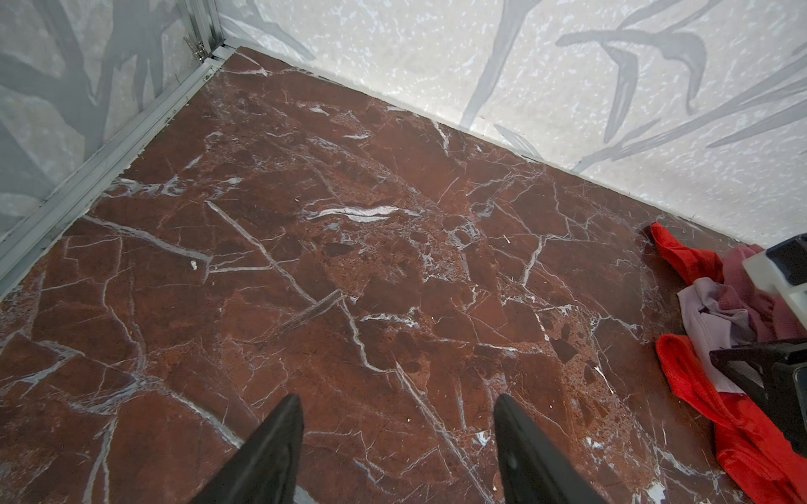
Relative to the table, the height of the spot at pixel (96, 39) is 3 centimeters.
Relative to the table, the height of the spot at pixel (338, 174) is 0 centimeters.
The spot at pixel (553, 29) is 13 centimeters above the table.
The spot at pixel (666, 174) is 3 centimeters above the table.
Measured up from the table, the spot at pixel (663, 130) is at 8 centimeters.
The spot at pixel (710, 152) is 8 centimeters above the table.
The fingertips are 15 centimeters off the table.
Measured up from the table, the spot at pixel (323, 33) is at 3 centimeters.
